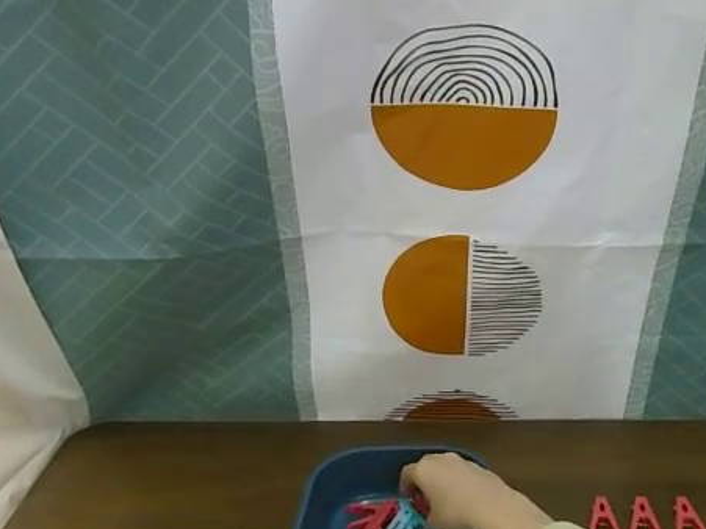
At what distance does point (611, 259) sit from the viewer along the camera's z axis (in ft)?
2.118

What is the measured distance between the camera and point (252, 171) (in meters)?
0.630

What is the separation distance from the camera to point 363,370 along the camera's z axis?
0.755 meters

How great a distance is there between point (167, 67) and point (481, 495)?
16.88 inches

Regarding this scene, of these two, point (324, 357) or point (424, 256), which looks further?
point (324, 357)

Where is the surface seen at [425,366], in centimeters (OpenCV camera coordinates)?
(7.4, 11.5, 74.3)

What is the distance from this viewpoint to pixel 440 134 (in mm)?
622

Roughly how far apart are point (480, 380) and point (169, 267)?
0.325m

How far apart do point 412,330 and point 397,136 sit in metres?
0.208

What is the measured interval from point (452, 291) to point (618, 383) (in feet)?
0.692

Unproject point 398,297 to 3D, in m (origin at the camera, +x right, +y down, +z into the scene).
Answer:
(0.043, 0.035, 0.698)

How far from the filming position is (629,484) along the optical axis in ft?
2.217

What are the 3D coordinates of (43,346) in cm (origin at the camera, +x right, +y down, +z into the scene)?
(-28.9, 8.7, 72.5)

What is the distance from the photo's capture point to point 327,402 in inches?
30.96

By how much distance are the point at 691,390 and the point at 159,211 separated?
0.544 m

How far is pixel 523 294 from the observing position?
2.221 ft

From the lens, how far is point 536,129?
602mm

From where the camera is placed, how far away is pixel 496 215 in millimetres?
644

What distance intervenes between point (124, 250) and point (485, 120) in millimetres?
332
